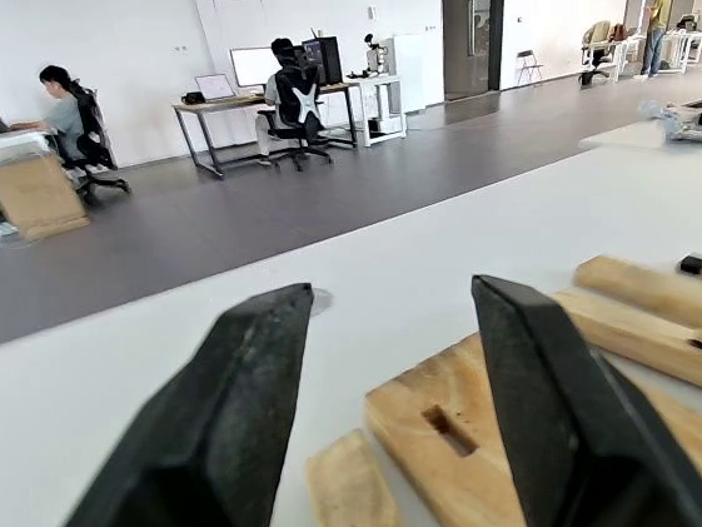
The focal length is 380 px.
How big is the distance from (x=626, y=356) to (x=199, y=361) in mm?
274

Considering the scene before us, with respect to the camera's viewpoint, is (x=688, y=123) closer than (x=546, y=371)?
No

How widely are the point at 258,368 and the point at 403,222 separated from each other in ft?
1.460

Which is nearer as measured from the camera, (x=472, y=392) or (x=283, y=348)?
(x=283, y=348)

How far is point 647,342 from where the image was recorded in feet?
0.752

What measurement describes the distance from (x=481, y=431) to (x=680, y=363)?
13.7 cm

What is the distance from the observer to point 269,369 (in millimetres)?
71

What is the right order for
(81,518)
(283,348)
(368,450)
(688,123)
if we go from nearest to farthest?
(81,518) < (283,348) < (368,450) < (688,123)

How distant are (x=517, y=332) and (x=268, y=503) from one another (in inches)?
2.20

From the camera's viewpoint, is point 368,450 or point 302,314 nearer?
point 302,314

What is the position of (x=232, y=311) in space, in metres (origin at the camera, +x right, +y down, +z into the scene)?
(-0.023, 0.009, 0.073)

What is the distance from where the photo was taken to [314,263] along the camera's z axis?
0.430m

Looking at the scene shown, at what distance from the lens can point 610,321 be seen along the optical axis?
0.252 m

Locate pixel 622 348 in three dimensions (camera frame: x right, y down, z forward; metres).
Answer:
(0.179, 0.056, 0.241)

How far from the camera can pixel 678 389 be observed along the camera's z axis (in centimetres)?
21.4

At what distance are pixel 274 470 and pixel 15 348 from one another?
40.1 cm

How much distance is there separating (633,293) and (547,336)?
29.1 cm

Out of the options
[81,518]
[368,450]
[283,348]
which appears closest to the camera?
[81,518]

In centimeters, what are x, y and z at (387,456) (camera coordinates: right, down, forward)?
(1.9, 10.2, 19.7)

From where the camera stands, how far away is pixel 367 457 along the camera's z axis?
0.602 feet

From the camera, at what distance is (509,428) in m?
0.072

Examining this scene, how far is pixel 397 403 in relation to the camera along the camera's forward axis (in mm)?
209

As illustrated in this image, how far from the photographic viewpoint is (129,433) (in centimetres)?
5.7
